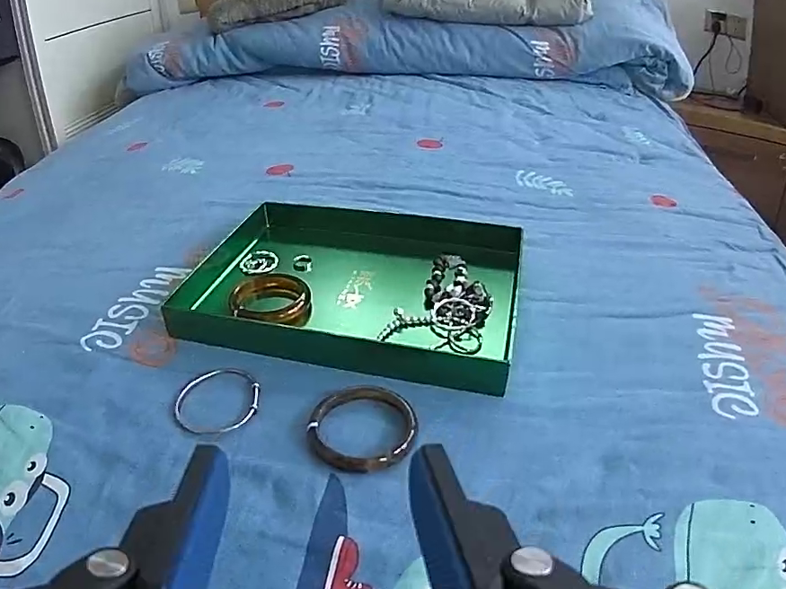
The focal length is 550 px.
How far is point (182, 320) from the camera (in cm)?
48.0
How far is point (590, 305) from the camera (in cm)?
48.0
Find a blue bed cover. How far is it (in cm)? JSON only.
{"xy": [693, 418], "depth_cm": 34.8}
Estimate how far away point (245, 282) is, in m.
0.53
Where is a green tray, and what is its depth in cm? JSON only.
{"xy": [369, 260], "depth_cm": 57.2}
